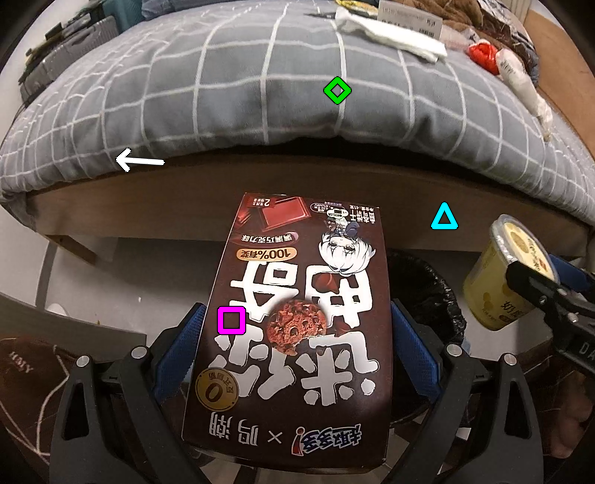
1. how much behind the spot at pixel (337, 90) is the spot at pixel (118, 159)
4.6cm.
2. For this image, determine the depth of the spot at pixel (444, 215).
25.4cm.
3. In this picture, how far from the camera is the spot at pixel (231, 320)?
9.2cm.
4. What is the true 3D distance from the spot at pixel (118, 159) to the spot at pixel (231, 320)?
20.0cm.
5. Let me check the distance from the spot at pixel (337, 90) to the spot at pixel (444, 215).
22.5cm.
